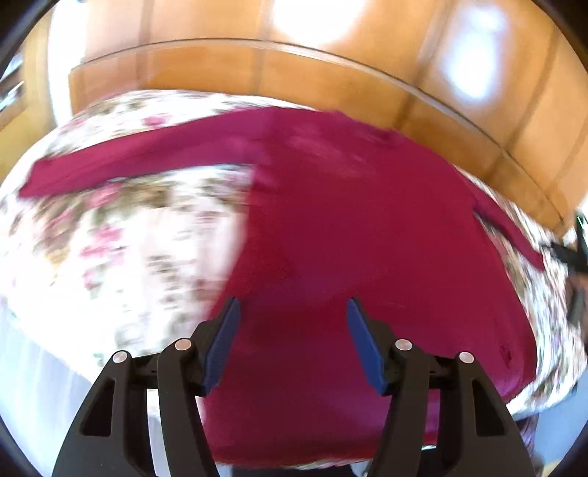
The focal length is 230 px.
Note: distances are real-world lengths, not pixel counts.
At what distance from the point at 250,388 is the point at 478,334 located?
23.3cm

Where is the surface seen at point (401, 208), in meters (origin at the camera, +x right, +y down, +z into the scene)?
(0.128, -0.044, 0.251)

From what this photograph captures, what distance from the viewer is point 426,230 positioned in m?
0.241

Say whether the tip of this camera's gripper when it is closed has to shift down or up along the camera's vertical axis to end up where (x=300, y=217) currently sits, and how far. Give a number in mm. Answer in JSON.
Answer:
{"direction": "up", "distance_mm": 60}

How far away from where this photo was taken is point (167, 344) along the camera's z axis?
126 mm

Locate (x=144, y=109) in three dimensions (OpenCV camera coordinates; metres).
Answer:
(-0.291, -0.264, 0.311)

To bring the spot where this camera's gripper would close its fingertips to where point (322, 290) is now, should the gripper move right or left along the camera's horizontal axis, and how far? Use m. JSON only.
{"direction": "right", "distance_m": 0.022}

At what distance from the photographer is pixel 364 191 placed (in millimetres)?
255

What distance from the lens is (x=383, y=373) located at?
0.213 feet

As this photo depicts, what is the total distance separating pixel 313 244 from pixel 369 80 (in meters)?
0.498

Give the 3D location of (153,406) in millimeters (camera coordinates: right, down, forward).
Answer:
(-94, 108, 101)

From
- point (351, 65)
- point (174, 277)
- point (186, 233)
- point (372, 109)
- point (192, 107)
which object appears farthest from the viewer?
point (372, 109)

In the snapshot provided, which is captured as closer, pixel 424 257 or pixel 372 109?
pixel 424 257

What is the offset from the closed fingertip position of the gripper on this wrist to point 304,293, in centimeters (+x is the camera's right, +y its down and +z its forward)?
(0.8, 0.2, 4.0)

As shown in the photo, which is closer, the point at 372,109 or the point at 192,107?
the point at 192,107

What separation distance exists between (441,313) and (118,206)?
338 millimetres

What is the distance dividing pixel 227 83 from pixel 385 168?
481mm

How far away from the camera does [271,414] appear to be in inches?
4.52

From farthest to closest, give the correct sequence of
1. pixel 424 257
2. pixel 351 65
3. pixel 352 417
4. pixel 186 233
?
pixel 351 65 → pixel 424 257 → pixel 186 233 → pixel 352 417

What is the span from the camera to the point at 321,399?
0.126 meters

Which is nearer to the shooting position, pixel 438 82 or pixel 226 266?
pixel 226 266

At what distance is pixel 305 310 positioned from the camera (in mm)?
162

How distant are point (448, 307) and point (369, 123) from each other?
51.5 centimetres

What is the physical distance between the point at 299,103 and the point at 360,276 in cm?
51.3

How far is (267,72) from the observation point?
0.452m

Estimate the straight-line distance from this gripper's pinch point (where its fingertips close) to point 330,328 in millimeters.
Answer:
46

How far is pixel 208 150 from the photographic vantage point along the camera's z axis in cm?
24.0
